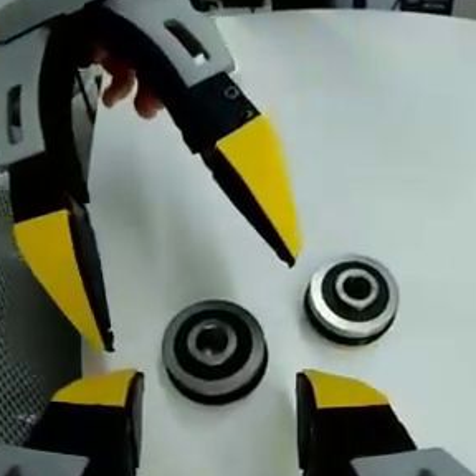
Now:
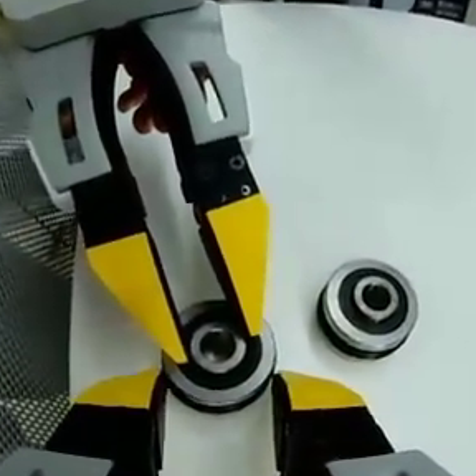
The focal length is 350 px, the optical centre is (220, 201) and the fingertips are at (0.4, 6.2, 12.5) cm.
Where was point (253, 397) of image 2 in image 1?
[248, 386]
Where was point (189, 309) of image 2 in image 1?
[187, 310]
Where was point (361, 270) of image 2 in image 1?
[342, 263]
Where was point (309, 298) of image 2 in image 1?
[295, 292]
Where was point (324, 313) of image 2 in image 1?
[310, 305]
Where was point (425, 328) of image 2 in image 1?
[410, 314]
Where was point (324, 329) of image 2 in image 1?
[311, 320]
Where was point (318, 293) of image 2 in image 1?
[303, 287]
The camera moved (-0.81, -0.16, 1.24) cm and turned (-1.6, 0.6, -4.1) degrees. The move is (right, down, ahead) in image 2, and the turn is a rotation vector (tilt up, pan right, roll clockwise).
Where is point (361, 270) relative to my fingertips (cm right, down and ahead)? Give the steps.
Same point in image 1: (342, 263)
Lens distortion: too large to triangulate
Depth: about 14.0 cm
Right of the camera: about 6.0 cm
Down from the camera: about 2.9 cm
Offset = (right, down, depth) - fingertips = (6.0, 2.9, 14.0) - (0.4, 6.2, 12.5) = (5.6, -3.3, 1.5) cm
Between the fingers? no
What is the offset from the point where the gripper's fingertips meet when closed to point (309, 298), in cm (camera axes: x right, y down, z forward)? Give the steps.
Same point in image 1: (295, 292)
Lens distortion: small
Without the rotation = (295, 292) rotated by (1.6, -0.6, 4.1) degrees = (284, 286)
Shift in x = 284 - 309 = -25 px
Pixels from centre = 284 - 220 = 64 px
Depth = (focal length * move right - pixels from centre * move ahead) / shift = (350 * (-0.81) - 64 * 1.24) / (-25) = (-283.5 - 79.36) / (-25) = -362.86 / (-25) = 14.5 cm
Right of the camera: about 3.9 cm
Down from the camera: about 4.2 cm
Offset = (right, down, depth) - fingertips = (3.9, 4.2, 14.5) - (0.4, 6.2, 12.5) = (3.5, -2.0, 2.0) cm
Between the fingers? no
